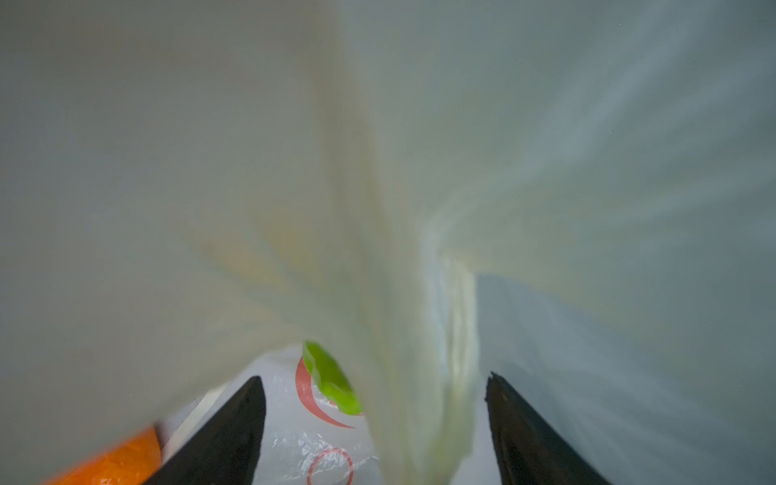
**Question:** How far is the round green fruit from me, looking through this camera?
Options: 40.2 cm | 11.7 cm | 17.6 cm | 26.6 cm
**Answer:** 17.6 cm

**Question:** Is the tool tip left of the round green fruit?
Options: No | Yes
**Answer:** No

